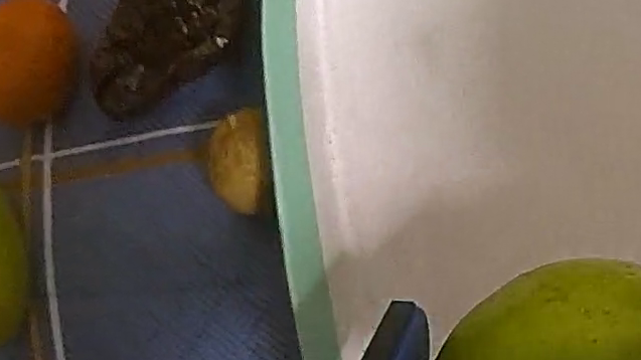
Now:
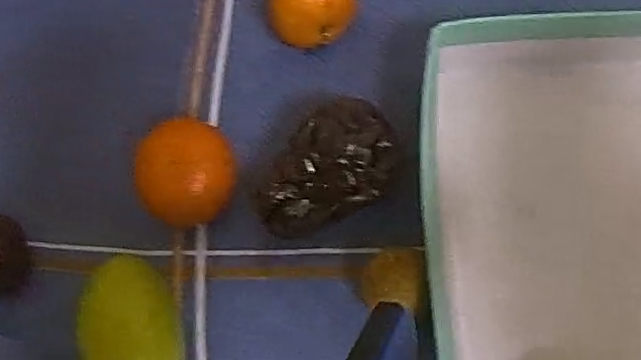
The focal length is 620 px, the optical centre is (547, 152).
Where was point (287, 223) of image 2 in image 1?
[121, 99]
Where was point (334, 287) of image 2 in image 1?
[185, 175]
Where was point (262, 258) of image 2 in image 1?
[107, 152]
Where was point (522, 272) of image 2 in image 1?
[419, 128]
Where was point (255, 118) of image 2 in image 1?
out of view
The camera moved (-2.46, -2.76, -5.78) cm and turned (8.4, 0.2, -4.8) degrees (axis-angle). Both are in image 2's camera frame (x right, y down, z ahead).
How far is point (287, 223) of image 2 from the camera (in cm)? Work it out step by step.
In image 1: (121, 99)
Lens distortion: too large to triangulate
Depth ~ 19.4 cm
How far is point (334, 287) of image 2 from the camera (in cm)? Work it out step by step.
In image 1: (185, 175)
Lens distortion: too large to triangulate
Depth ~ 20.1 cm
